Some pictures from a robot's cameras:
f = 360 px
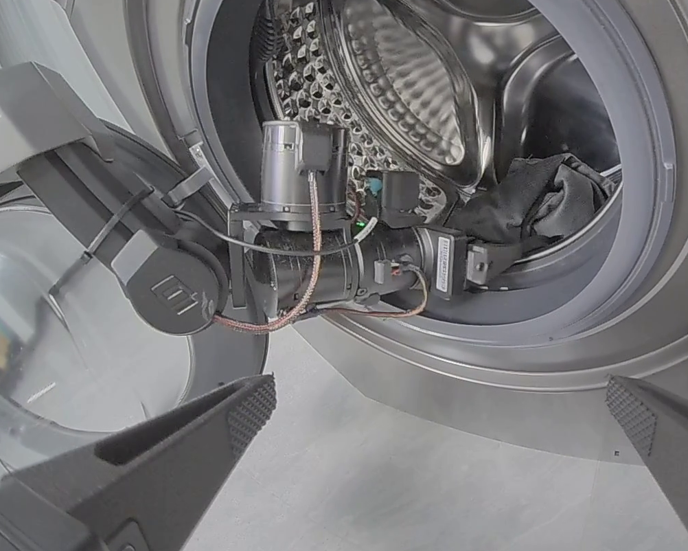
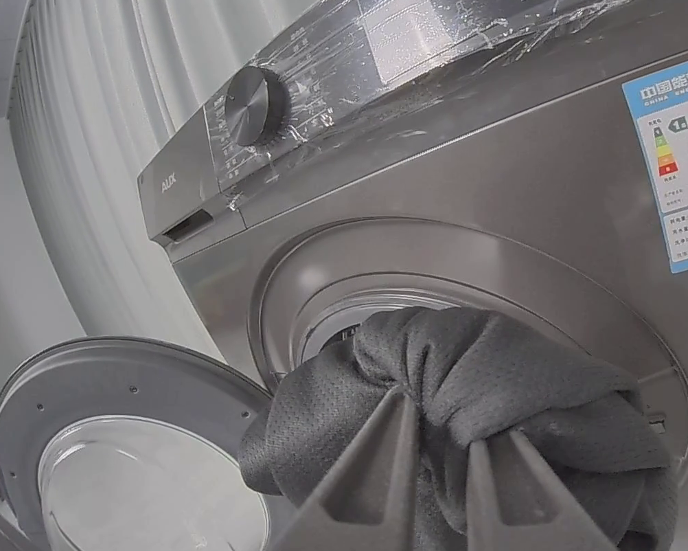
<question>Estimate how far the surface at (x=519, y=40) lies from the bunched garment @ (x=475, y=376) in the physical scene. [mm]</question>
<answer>Around 157 mm.</answer>
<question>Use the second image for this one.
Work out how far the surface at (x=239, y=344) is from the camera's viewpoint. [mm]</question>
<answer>About 463 mm.</answer>
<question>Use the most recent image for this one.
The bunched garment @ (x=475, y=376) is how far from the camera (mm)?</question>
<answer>Somewhere near 75 mm.</answer>
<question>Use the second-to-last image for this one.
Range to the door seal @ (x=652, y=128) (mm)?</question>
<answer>93 mm, roughly.</answer>
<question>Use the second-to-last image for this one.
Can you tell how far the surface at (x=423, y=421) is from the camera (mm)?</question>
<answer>Approximately 596 mm.</answer>
